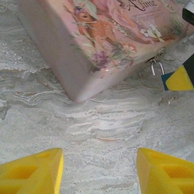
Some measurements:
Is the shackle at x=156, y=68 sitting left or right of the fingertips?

right

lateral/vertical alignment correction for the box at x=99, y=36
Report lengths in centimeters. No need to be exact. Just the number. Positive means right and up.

0, 6

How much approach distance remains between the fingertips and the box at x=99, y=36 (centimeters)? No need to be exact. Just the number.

11

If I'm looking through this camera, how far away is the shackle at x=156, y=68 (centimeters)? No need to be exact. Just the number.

32

